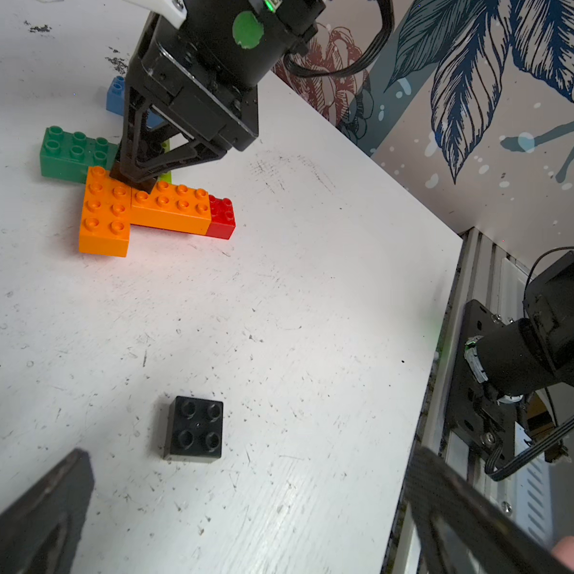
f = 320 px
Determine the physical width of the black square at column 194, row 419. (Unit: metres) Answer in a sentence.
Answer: Edge to edge, the black square at column 194, row 419 spans 0.032 m.
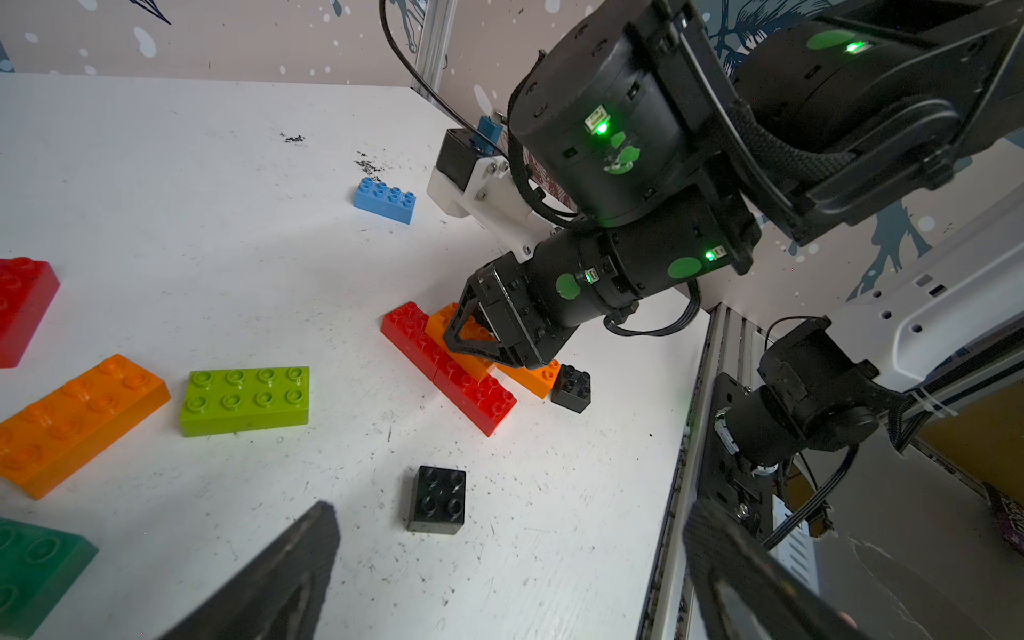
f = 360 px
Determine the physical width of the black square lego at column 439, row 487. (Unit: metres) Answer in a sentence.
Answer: Edge to edge, the black square lego at column 439, row 487 spans 0.033 m.
